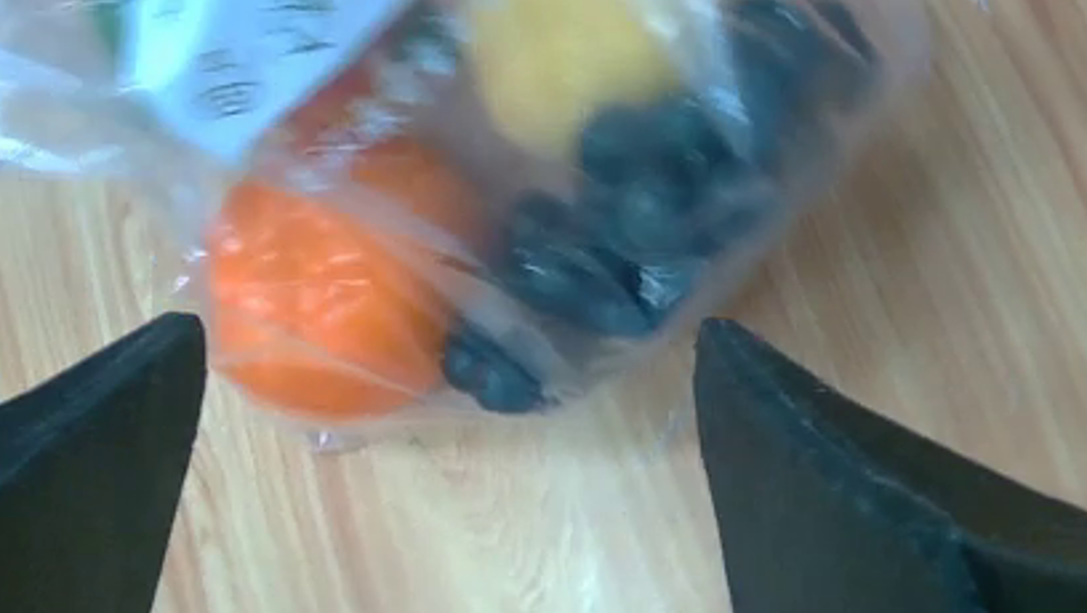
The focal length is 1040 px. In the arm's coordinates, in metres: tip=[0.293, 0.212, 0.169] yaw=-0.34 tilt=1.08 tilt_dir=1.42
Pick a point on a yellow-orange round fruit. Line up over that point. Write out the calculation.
Yellow-orange round fruit: at (294, 267)
Where the gripper would land: (648, 370)
Gap right in the image ≈ -0.060 m
Gap up in the image ≈ 0.019 m
Image right, in the arm's axes = (cos(yaw), sin(yaw)) = (cos(-0.34), sin(-0.34)) = (0.943, -0.333)
Image up, in the arm's axes = (-sin(yaw), cos(yaw)) = (0.333, 0.943)
Move = gap right * image right + gap up * image up = -0.060 * (0.943, -0.333) + 0.019 * (0.333, 0.943) = (-0.050, 0.038) m
Goal = tip + move = (0.293, 0.212) + (-0.050, 0.038) = (0.243, 0.250) m
Length of the move = sqrt((-0.050)^2 + 0.038^2) = 0.063 m
Lined up to begin with (within 0.02 m)? 0.063 >= 0.02, so no
